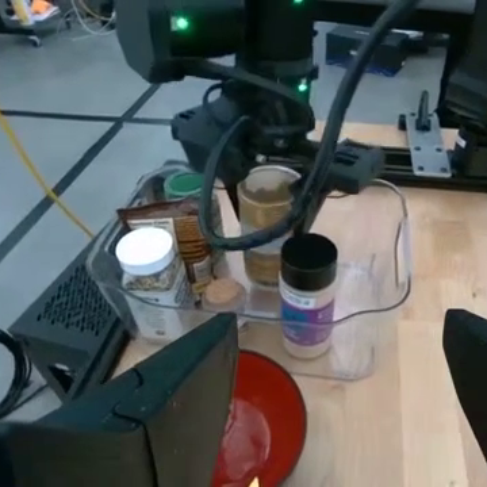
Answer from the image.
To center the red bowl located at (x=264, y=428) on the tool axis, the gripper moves 34 millimeters to the left and 171 millimeters down.
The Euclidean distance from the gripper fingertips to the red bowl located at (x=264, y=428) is 232 millimeters.
